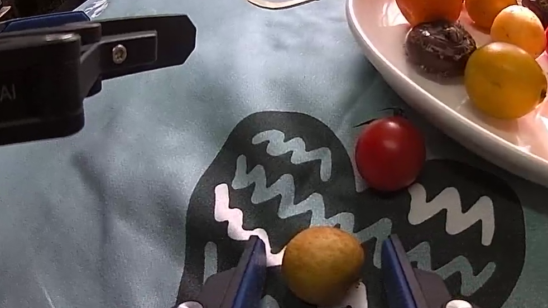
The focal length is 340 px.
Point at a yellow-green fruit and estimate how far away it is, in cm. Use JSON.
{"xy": [324, 258], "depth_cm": 10.7}
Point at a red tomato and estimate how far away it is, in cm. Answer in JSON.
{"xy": [389, 152], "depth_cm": 13.0}
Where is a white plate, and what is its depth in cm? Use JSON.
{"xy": [517, 152], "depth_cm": 10.9}
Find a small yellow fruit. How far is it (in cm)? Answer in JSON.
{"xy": [517, 26], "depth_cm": 17.2}
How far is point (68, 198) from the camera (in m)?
0.15
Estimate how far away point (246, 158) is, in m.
0.16
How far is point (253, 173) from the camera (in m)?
0.16
